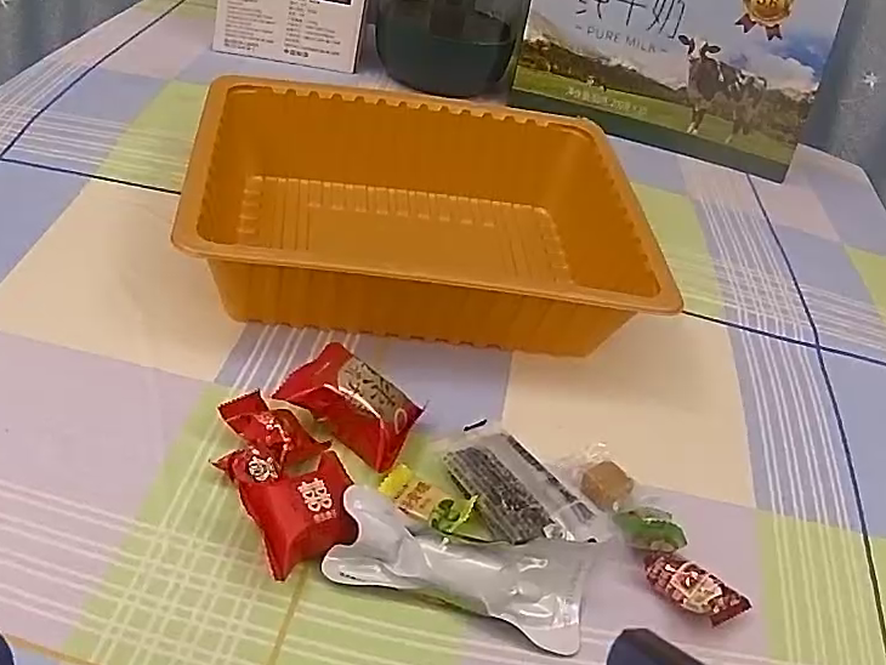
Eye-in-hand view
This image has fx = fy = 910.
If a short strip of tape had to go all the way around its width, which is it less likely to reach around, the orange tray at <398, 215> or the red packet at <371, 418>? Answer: the orange tray
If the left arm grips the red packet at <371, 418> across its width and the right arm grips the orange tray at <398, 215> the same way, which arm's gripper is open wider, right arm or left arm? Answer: right arm
